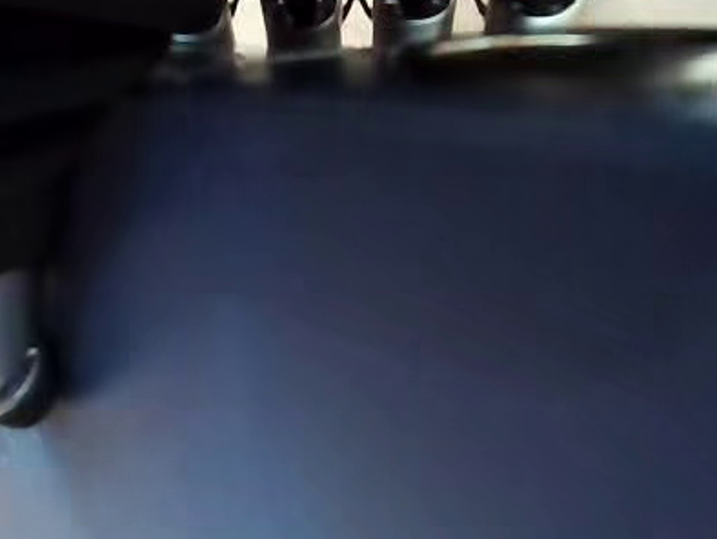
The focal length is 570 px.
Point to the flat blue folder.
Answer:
(448, 408)

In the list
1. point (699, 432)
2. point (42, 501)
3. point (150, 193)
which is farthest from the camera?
point (42, 501)

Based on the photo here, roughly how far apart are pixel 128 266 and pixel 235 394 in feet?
0.078

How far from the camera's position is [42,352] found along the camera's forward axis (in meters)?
0.089

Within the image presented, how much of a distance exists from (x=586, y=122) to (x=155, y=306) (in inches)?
2.20

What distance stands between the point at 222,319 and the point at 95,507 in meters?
0.056

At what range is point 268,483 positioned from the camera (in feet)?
0.245

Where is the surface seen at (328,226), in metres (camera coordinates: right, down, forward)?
(-0.003, -0.005, 0.062)

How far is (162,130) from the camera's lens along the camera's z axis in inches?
2.69

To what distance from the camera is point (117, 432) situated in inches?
3.51

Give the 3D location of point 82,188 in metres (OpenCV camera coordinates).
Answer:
(-0.039, -0.012, 0.077)

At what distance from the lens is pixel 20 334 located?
8.1 cm

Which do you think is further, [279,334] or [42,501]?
[42,501]

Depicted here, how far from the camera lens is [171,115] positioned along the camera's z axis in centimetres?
6.7

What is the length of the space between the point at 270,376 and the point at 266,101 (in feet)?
0.106

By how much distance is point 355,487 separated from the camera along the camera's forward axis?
68 millimetres

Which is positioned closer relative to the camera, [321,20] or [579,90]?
[579,90]

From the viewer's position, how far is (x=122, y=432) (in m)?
0.088
